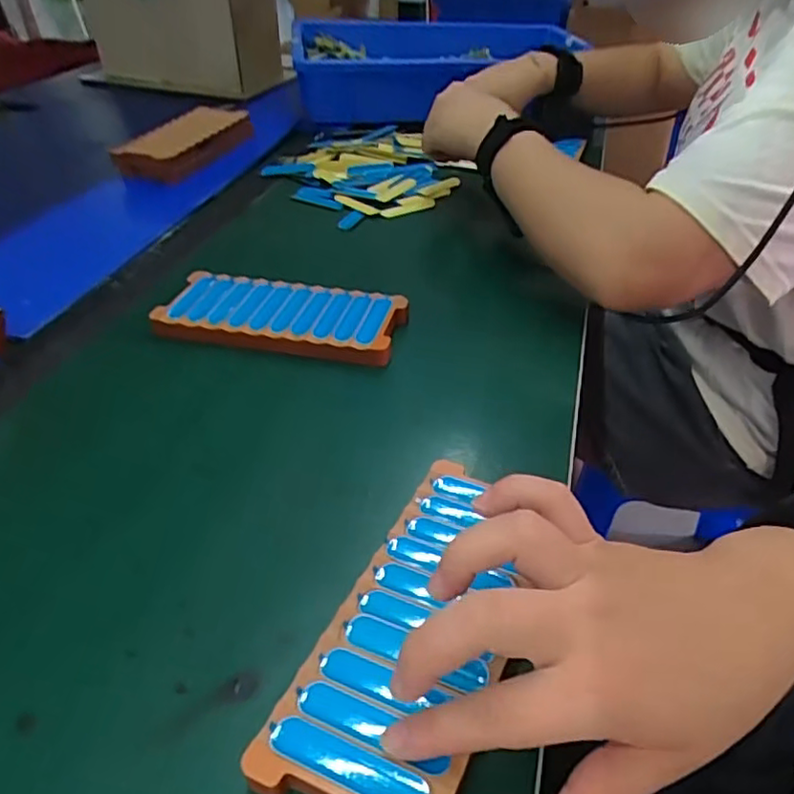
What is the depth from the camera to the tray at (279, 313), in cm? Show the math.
Edge pixels: (153, 309), (392, 344)
Actual span across the line of sight ≈ 18.2 cm
Span in the image = sqrt((392 - 153)^2 + (344 - 309)^2) = 242 px
Focal length ≈ 630 px
Depth = focal length * actual span / span in the image = 630 * 18.2 / 242 = 47.4 cm
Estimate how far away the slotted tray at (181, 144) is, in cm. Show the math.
Edge pixels: (124, 174), (248, 113)
Actual span across the line of sight ≈ 16.5 cm
Span in the image = sqrt((248 - 124)^2 + (174 - 113)^2) = 138 px
Depth = focal length * actual span / span in the image = 630 * 16.5 / 138 = 75.3 cm
